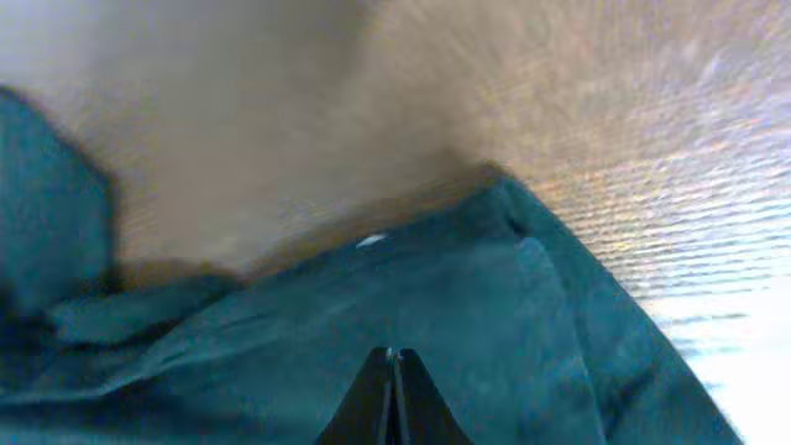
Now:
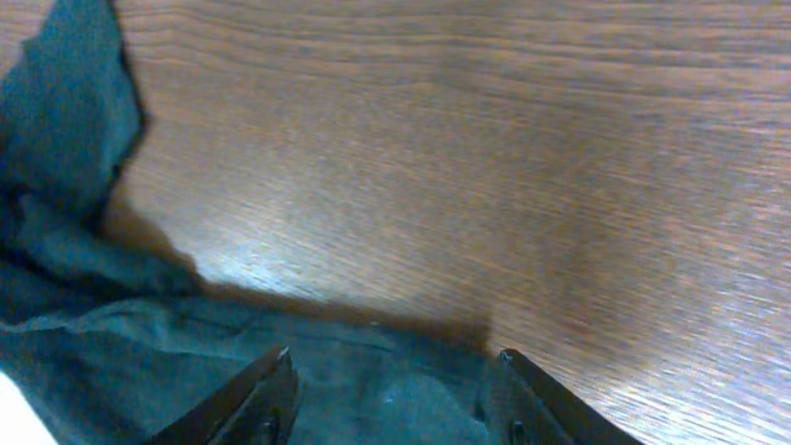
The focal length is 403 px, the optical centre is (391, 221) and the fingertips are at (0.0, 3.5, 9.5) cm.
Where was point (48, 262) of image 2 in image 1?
[101, 337]
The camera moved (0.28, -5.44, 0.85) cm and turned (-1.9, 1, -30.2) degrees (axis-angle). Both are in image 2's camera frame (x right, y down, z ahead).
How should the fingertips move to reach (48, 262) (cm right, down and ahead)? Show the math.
Match in image 1: (101, 337)
Lens distortion: small
Corrected for the turn = (101, 337) rotated by (1.9, -1, 30.2) degrees = (75, 160)
Parallax in y = 160 − 262 = -102 px
Pixels from centre = 160 − 221 = -61 px
Depth = (focal length × move down − pixels from centre × move ahead) ÷ parallax = (403 × (-5.44) − (-61) × 0.85) ÷ (-102) = (-2192.32 − (-51.85)) ÷ (-102) = -2140.47 ÷ (-102) = 21.0 cm
Right of the camera ≈ -18.2 cm
Down from the camera ≈ 2.2 cm
Offset = (right, down, depth) − fingertips = (-18.2, 2.2, 21.0) − (0.0, 3.5, 9.5) = (-18.2, -1.3, 11.5) cm
Would closing now pinch that exact spot? no
